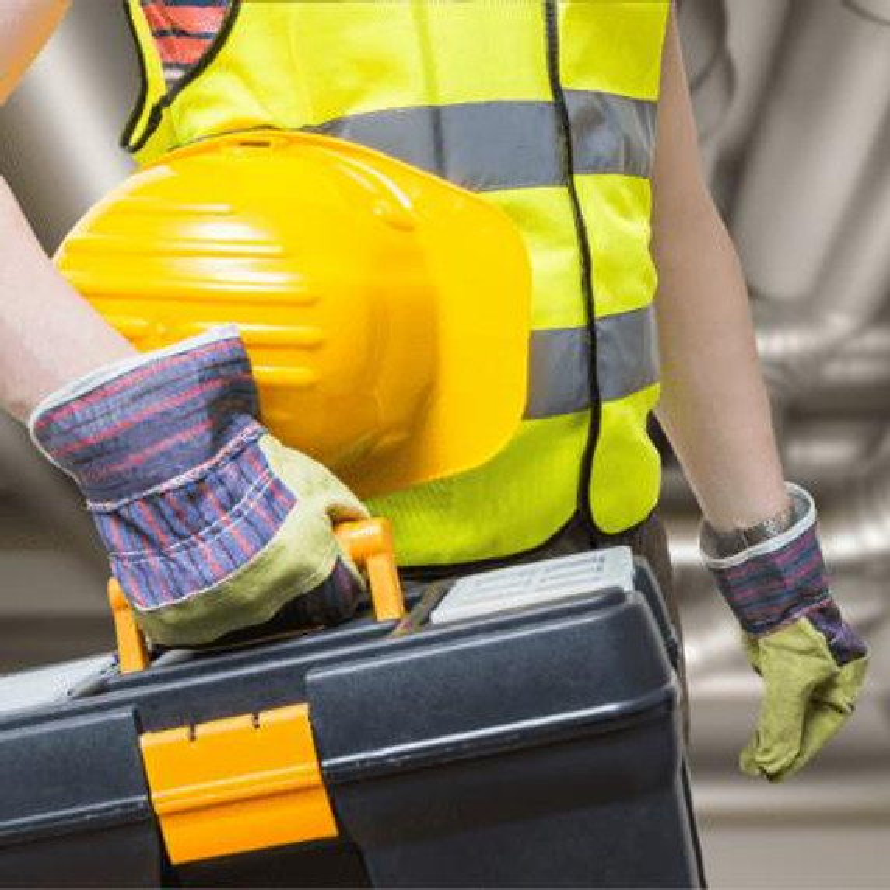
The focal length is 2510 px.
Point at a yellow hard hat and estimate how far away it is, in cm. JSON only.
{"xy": [327, 294], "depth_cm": 144.5}
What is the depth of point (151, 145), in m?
1.674
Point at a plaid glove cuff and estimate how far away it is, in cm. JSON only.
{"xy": [151, 417], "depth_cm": 136.5}
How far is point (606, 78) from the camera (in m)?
1.653
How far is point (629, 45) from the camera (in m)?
1.672
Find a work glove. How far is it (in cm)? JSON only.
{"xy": [201, 495], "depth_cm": 137.1}
